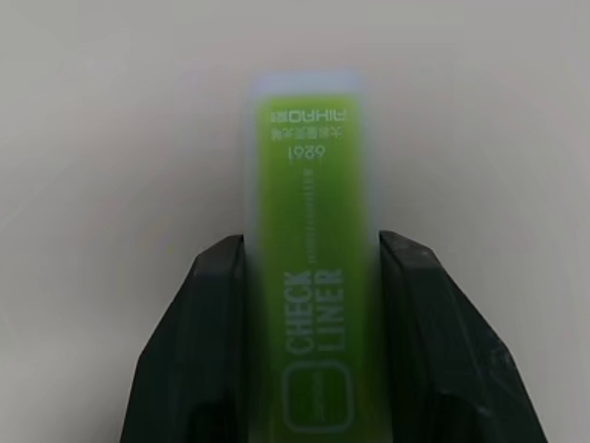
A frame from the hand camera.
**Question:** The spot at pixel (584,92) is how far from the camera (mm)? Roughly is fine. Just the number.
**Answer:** 131

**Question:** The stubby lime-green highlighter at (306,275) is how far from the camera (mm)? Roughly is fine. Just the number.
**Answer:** 104

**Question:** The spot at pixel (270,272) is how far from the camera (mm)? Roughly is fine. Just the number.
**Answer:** 104

